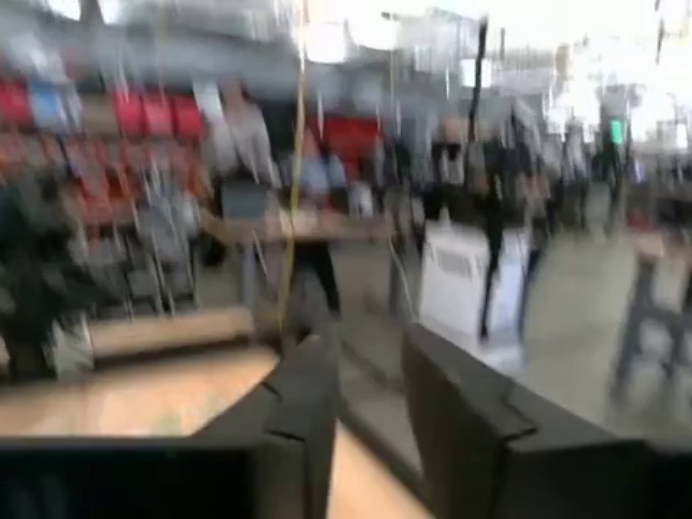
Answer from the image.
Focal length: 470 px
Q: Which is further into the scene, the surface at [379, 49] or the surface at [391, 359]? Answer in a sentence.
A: The surface at [379, 49] is further.
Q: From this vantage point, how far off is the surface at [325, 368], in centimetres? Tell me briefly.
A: Around 8 cm.
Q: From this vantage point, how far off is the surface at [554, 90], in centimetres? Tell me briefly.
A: Estimated at 438 cm.
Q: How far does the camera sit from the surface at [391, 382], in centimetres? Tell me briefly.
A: Maybe 246 cm.
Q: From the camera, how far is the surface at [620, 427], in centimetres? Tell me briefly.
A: Around 220 cm.
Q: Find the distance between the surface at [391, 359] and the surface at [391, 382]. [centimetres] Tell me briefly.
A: Roughly 28 cm in a straight line.
